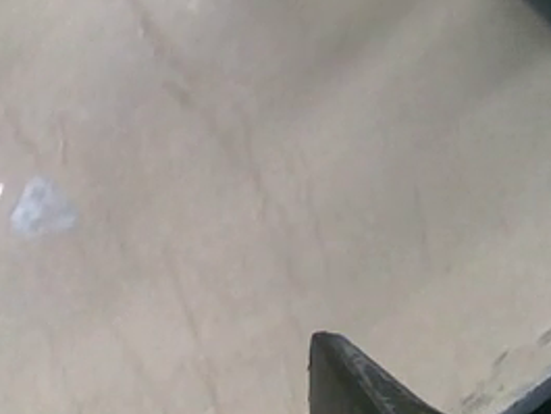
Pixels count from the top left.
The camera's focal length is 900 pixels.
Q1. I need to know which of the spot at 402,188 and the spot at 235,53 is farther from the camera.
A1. The spot at 402,188

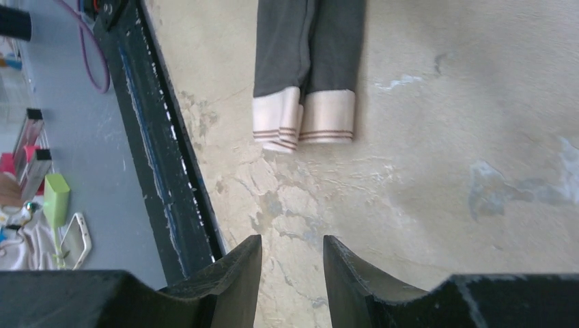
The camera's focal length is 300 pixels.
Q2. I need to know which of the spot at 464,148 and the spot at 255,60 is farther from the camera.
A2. The spot at 255,60

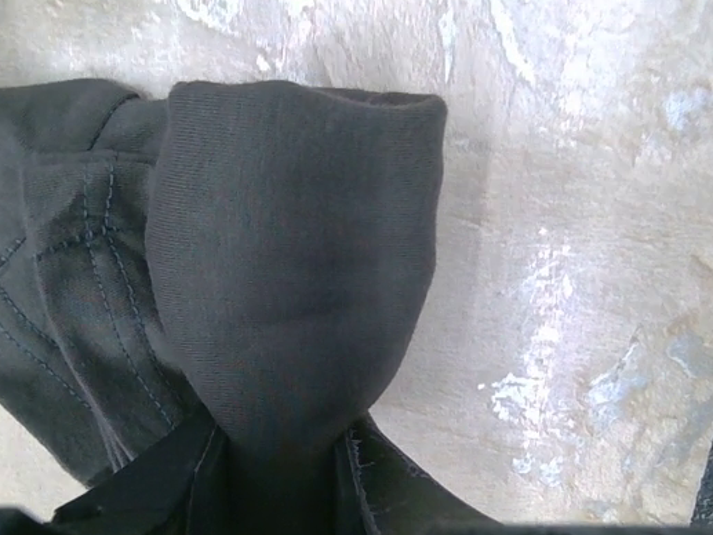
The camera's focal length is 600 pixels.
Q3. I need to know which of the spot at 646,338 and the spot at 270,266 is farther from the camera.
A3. The spot at 646,338

